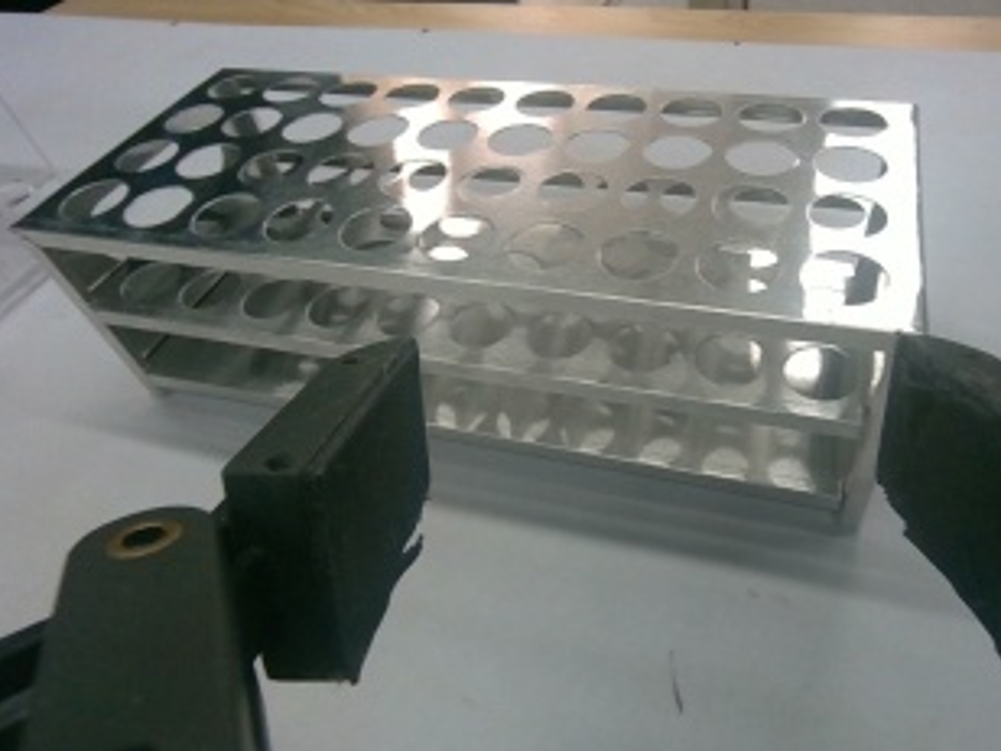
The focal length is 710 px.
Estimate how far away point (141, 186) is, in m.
0.204
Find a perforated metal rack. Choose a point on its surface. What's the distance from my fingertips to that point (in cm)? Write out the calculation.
Where the fingertips would meet: at (659, 430), depth ≈ 11.2 cm
Perforated metal rack: at (635, 251), depth ≈ 16.9 cm
Ahead = object depth − fingertip depth = 16.9 − 11.2 = 5.7 cm
Right of the fingertips ≈ -0.1 cm
Down from the fingertips ≈ -3.9 cm
Total distance = √(ahead² + right² + down²) = √(5.7² + (-0.1)² + (-3.9)²) = 6.9 cm
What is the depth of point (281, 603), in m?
0.071
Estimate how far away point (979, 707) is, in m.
0.162
